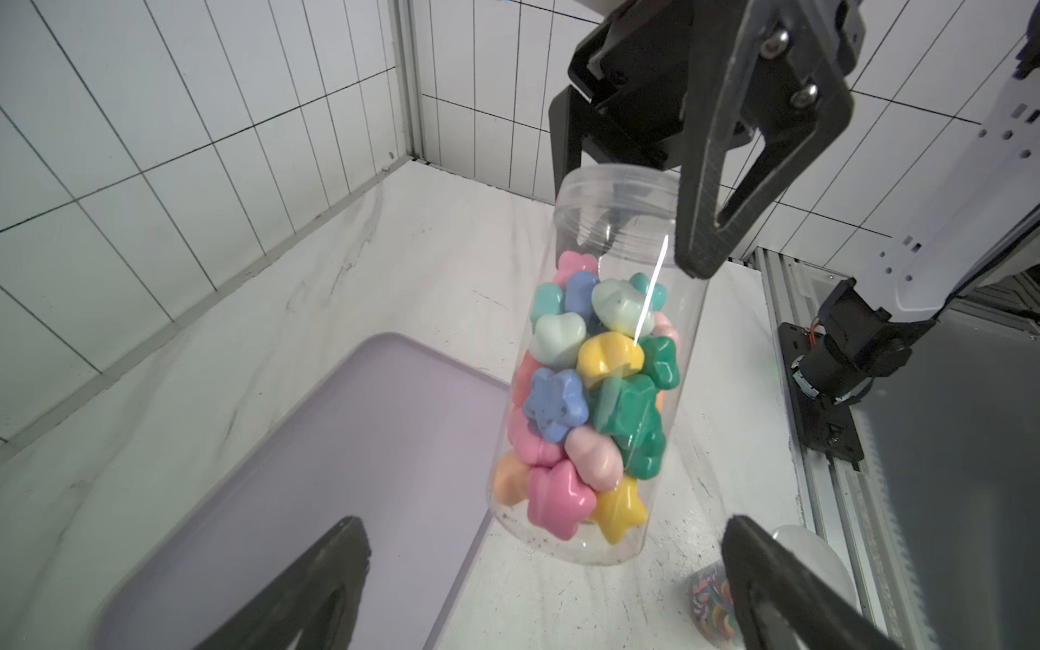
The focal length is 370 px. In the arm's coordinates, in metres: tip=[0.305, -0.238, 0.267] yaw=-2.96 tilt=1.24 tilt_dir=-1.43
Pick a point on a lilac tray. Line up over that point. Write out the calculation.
Lilac tray: at (381, 450)
Spot straight below the gripper: (500, 645)
Error right in the image ≈ -0.121 m
Error up in the image ≈ 0.132 m
Image right, in the arm's axes = (cos(yaw), sin(yaw)) = (cos(-2.96), sin(-2.96)) = (-0.984, -0.181)
Image up, in the arm's axes = (-sin(yaw), cos(yaw)) = (0.181, -0.984)
Move = error right · image right + error up · image up = -0.121 · (-0.984, -0.181) + 0.132 · (0.181, -0.984) = (0.143, -0.108) m
Target = tip + move = (0.305, -0.238) + (0.143, -0.108) = (0.448, -0.346) m
Length of the move = √(0.143² + (-0.108)²) = 0.179 m
Lined up before the move (within 0.02 m)? 0.179 ≥ 0.02, so no
